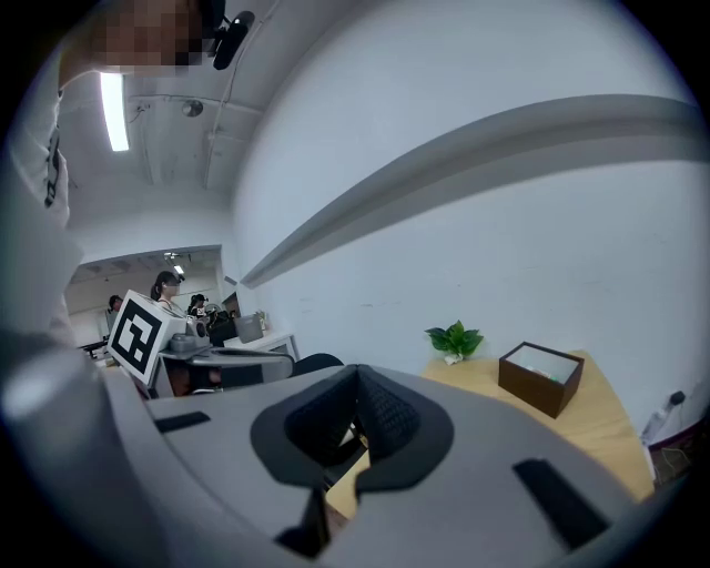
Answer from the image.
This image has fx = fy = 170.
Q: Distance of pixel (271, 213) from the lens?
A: 114.2 centimeters.
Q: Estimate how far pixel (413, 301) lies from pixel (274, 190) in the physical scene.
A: 120.3 centimeters.
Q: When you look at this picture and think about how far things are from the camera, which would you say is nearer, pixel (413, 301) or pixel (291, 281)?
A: Pixel (413, 301).
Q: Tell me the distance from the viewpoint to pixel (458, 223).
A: 51.9 centimeters.
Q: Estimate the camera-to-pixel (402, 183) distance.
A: 61.8 centimeters.
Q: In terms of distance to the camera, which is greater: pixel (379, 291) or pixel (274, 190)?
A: Pixel (274, 190).
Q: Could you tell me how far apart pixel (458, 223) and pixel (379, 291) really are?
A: 44.8 centimeters.
